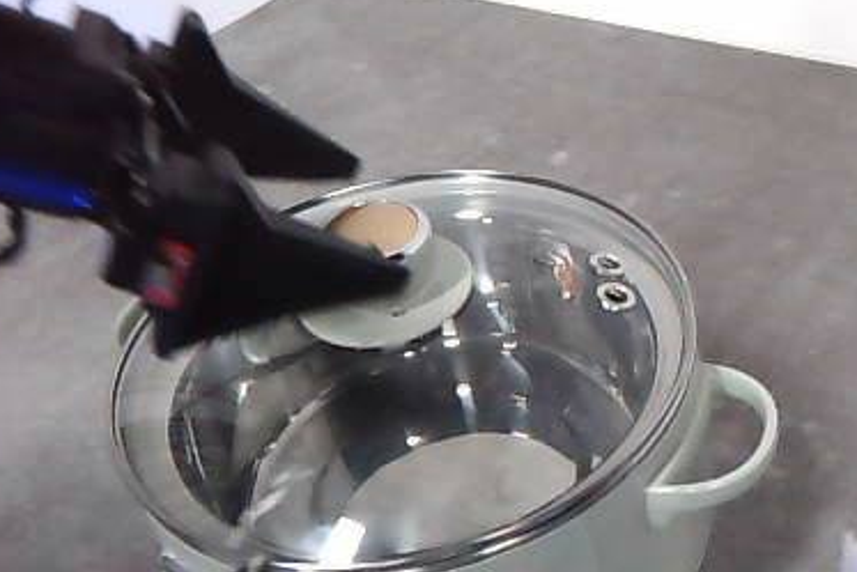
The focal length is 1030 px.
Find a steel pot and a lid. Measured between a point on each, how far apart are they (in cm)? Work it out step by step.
Steel pot: pixel (456, 465), depth ≈ 54.3 cm
Lid: pixel (338, 442), depth ≈ 52.7 cm
Offset in the image plane ≈ 5.9 cm
Depth offset = 54.3 - 52.7 = 1.6 cm
Total distance = √(offset in the image plane² + depth offset²) = √(5.9² + 1.6²) = 6.1 cm
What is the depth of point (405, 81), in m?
0.89
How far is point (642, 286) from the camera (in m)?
0.45
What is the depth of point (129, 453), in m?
0.41
